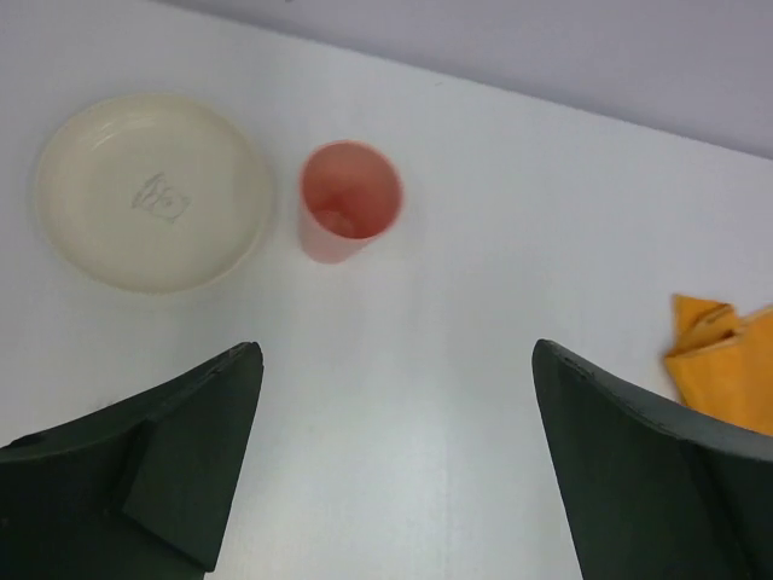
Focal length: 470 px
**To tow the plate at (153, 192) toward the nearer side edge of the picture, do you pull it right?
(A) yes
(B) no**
B

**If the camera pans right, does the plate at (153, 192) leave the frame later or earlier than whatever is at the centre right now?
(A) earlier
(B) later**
A

